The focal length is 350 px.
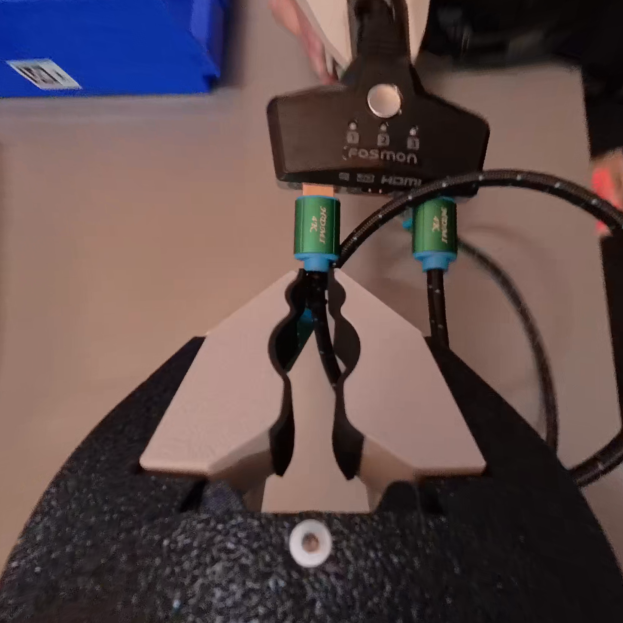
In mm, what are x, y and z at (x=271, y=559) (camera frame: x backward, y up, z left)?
(-49, -34, 5)

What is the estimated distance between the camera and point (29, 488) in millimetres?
286

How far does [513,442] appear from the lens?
6.9 centimetres

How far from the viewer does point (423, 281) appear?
27.9cm

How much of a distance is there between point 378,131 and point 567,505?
14.3 centimetres

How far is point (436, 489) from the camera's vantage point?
0.061 meters

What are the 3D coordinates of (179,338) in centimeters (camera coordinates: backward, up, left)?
(-29.1, -2.2, 11.0)

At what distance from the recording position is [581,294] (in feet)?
0.876

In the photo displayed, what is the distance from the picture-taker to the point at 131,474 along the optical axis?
6.3cm

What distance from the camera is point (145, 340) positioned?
0.960 feet

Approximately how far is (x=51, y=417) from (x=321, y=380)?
22.8 cm

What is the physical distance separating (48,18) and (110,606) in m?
0.332

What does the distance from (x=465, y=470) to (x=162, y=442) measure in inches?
2.29

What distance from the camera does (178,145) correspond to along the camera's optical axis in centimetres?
30.9

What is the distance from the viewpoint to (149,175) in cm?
30.8

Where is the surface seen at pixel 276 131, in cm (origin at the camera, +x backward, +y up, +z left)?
(-15.0, 7.9, 1.5)

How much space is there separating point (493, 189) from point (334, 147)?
0.195 metres
